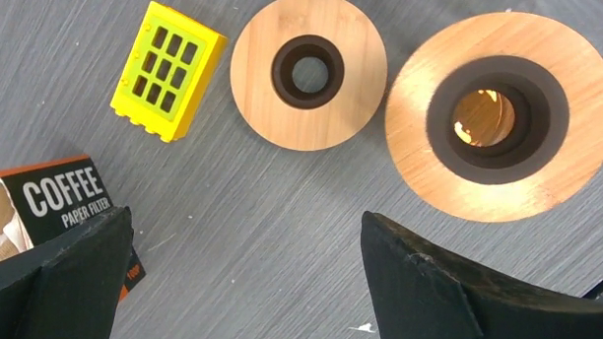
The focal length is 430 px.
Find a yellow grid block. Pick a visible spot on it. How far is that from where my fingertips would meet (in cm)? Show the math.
Where the fingertips would meet: pixel (244, 217), depth: about 14.9 cm
Yellow grid block: pixel (177, 47), depth: about 35.0 cm
Forward = object depth - fingertip depth = 35.0 - 14.9 = 20.1 cm
Right of the fingertips: about -5.8 cm
Down from the fingertips: about -11.5 cm
Total distance = sqrt(forward^2 + right^2 + down^2) = sqrt(20.1^2 + (-5.8)^2 + (-11.5)^2) = 23.9 cm
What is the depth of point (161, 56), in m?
0.350
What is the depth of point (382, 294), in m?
0.124
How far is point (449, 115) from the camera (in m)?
0.211
